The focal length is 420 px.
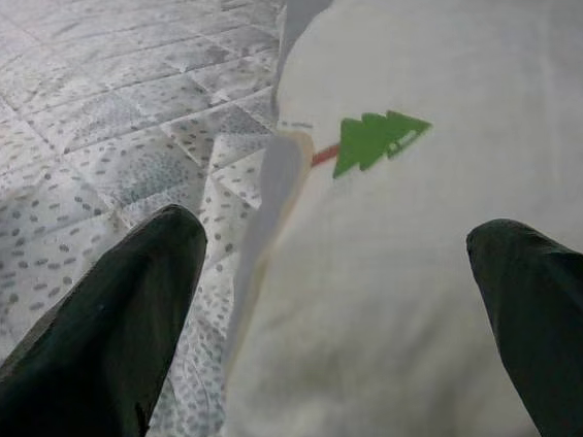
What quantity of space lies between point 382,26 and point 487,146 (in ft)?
0.415

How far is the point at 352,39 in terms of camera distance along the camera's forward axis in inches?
10.50

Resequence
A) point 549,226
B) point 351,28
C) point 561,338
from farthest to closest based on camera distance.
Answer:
point 351,28
point 549,226
point 561,338

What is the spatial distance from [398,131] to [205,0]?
743mm

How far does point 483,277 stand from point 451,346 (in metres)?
0.066

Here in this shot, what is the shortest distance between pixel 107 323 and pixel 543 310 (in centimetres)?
7.3

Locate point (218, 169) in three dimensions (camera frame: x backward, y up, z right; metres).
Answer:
(-0.409, 0.048, -0.071)

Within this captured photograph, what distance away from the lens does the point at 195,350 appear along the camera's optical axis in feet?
0.871

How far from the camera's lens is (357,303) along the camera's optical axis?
0.547ft

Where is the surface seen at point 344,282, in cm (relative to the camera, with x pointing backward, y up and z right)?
(-17.1, -2.6, 2.2)

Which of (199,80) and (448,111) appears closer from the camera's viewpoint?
(448,111)

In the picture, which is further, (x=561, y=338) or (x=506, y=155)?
(x=506, y=155)

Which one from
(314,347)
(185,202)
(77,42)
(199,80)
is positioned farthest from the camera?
(77,42)

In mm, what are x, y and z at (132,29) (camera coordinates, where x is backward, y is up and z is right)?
(-670, 304, -254)

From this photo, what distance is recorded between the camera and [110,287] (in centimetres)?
6.8

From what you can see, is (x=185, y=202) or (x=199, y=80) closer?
(x=185, y=202)

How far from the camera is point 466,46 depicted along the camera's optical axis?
0.689ft

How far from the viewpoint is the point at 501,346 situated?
90mm

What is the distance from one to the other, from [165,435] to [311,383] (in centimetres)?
10.7

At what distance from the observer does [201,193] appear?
0.383m

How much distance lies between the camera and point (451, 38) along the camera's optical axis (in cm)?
21.9

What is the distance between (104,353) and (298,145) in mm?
188

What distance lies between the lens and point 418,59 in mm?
219
